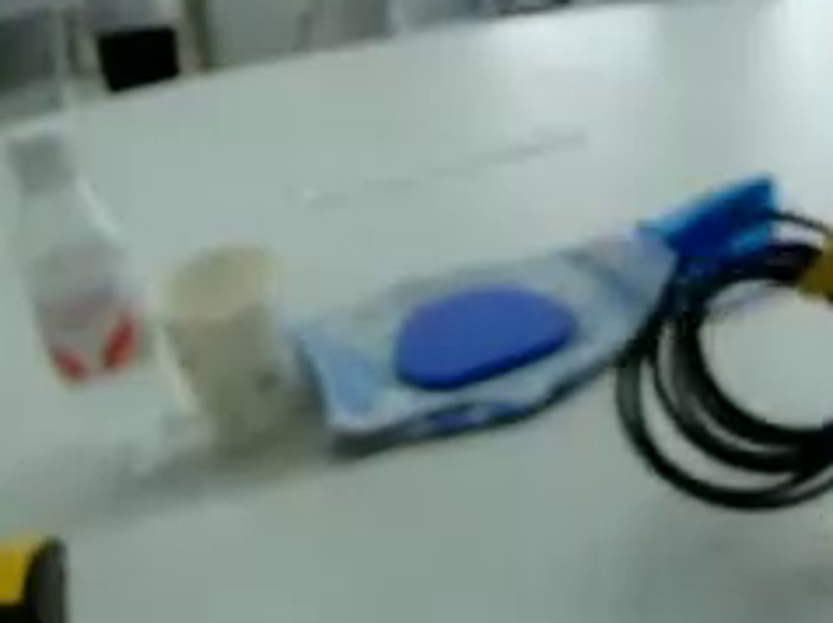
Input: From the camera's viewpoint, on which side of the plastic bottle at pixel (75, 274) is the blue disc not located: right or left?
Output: left
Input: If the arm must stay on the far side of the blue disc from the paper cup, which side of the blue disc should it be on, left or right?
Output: right
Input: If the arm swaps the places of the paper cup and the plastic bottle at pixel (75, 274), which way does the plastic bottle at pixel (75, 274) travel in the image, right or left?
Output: right
